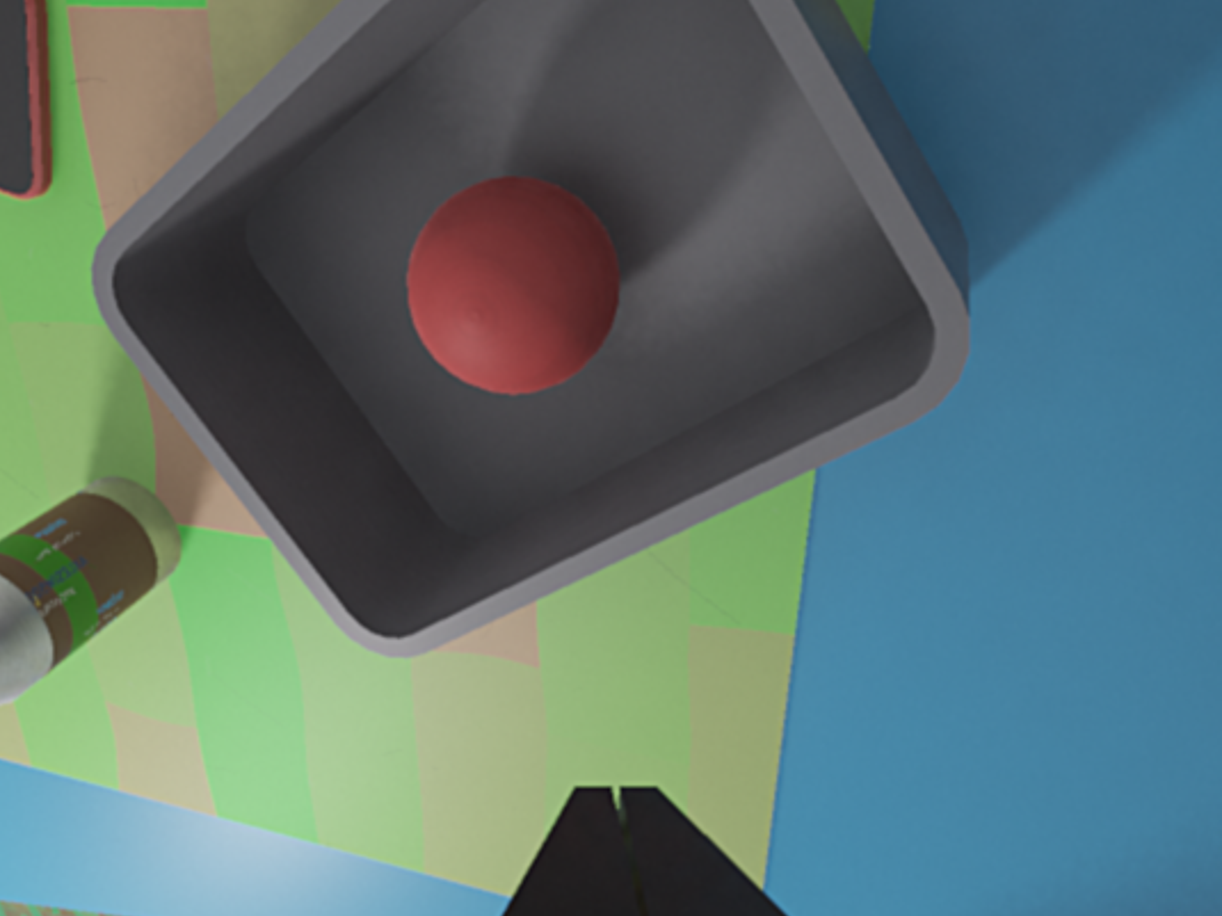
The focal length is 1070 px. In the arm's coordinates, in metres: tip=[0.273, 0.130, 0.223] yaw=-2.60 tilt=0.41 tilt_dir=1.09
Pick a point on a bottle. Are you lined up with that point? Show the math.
Bottle: at (12, 613)
Where the gripper would land: (830, 269)
Gap right in the image: about -0.234 m
Gap up in the image: about -0.115 m
Image right, in the arm's axes = (cos(yaw), sin(yaw)) = (cos(-2.60), sin(-2.60)) = (-0.857, -0.516)
Image up, in the arm's axes = (-sin(yaw), cos(yaw)) = (0.516, -0.857)
Move = gap right * image right + gap up * image up = -0.234 * (-0.857, -0.516) + (-0.115) * (0.516, -0.857) = (0.141, 0.219) m
New position = tip + move = (0.273, 0.130) + (0.141, 0.219) = (0.414, 0.349) m
Distance to move = sqrt(0.141^2 + 0.219^2) = 0.260 m
Lined up (within 0.02 m)? 0.260 >= 0.02, so no
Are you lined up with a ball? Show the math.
Ball: at (515, 284)
Where the gripper would land: (830, 269)
Gap right in the image: about -0.070 m
Gap up in the image: about 0.004 m
Image right, in the arm's axes = (cos(yaw), sin(yaw)) = (cos(-2.60), sin(-2.60)) = (-0.857, -0.516)
Image up, in the arm's axes = (-sin(yaw), cos(yaw)) = (0.516, -0.857)
Move = gap right * image right + gap up * image up = -0.070 * (-0.857, -0.516) + 0.004 * (0.516, -0.857) = (0.062, 0.033) m
New position = tip + move = (0.273, 0.130) + (0.062, 0.033) = (0.335, 0.163) m
Distance to move = sqrt(0.062^2 + 0.033^2) = 0.070 m
Lined up (within 0.02 m)? 0.070 >= 0.02, so no
